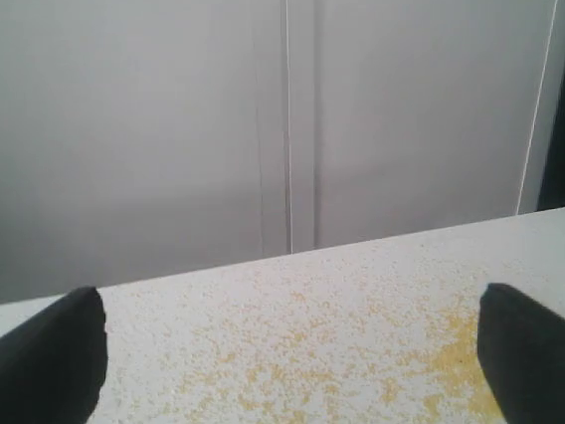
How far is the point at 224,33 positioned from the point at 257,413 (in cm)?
67.6

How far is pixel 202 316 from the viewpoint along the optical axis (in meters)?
0.512

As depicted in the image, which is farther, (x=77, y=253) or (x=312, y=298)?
(x=77, y=253)

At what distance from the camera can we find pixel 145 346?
474 millimetres

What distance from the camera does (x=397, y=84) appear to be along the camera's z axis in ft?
3.274

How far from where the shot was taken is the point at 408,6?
36.94 inches

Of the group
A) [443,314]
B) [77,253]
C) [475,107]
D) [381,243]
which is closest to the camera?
[443,314]

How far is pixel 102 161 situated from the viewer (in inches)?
35.33

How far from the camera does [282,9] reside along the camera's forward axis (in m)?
0.879

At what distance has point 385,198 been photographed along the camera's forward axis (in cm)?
110.6

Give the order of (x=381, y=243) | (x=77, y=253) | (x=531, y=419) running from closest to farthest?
(x=531, y=419) → (x=381, y=243) → (x=77, y=253)

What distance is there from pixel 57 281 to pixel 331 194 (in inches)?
22.78

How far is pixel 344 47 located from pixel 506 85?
38.7cm

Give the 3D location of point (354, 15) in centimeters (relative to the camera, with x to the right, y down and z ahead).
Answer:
(13.7, -37.4, 91.9)

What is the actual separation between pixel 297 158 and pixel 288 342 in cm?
58.9

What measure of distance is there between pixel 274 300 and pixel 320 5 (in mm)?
606

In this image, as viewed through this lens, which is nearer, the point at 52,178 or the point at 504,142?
the point at 52,178

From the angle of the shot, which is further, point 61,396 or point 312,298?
point 312,298

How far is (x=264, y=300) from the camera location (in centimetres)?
53.0

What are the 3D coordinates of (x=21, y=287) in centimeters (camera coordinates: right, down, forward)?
(-49.5, 14.1, 94.9)

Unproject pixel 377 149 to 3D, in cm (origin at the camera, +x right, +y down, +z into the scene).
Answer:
(20.5, -13.4, 105.0)

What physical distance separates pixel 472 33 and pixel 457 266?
0.626m

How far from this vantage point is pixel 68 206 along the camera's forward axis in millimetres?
912
